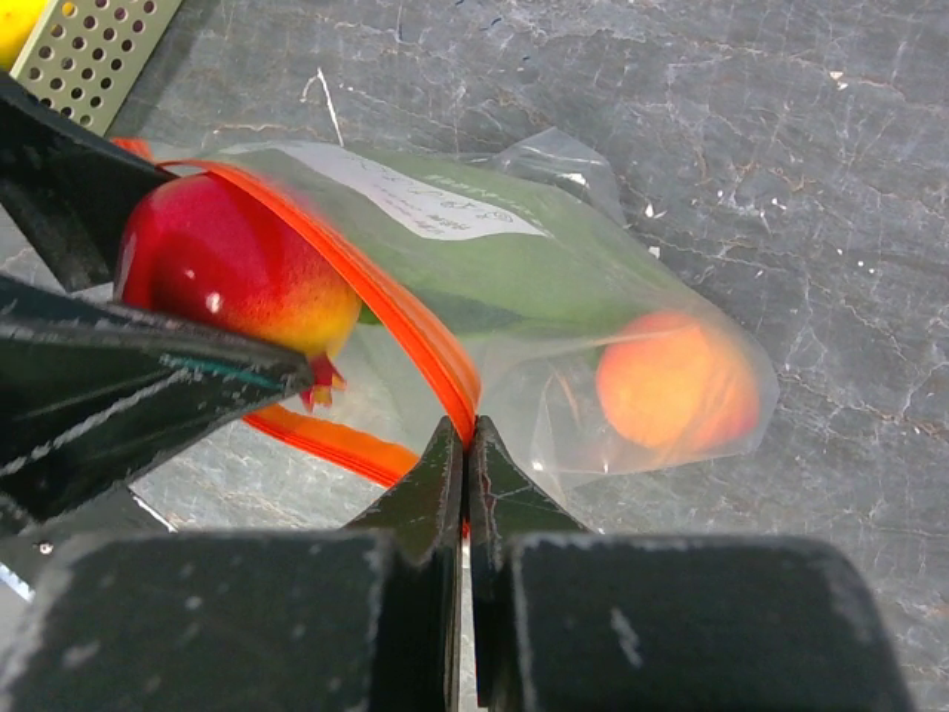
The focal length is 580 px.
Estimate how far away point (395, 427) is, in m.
0.378
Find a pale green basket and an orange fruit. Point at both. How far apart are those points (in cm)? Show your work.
Pale green basket: at (86, 51), depth ~ 36.8 cm
Orange fruit: at (676, 389), depth ~ 34.1 cm
Gap across the image ~ 42.6 cm
Depth gap = 36.8 - 34.1 = 2.7 cm
Total distance = sqrt(gap across the image**2 + depth gap**2) = sqrt(42.6**2 + 2.7**2) = 42.7 cm
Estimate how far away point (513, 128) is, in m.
0.368
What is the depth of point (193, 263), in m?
0.162
